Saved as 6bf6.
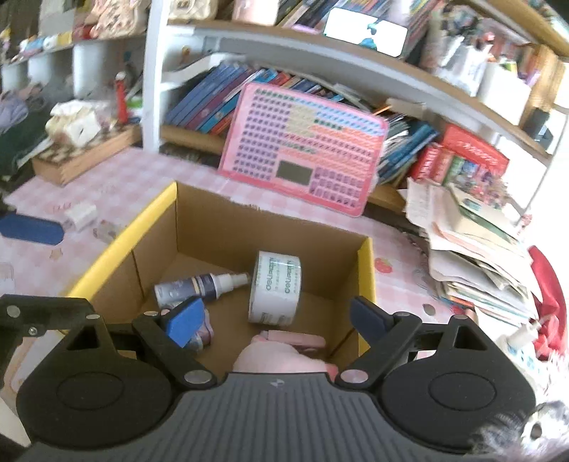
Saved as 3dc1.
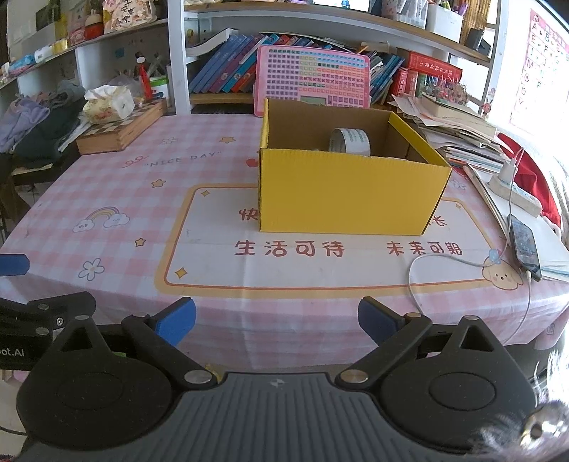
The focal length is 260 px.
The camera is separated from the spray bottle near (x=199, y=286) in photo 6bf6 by 295 millimeters.
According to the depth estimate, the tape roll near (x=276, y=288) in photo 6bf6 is 262 millimeters from the camera.
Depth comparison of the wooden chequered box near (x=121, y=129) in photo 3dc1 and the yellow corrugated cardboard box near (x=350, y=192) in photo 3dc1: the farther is the wooden chequered box.
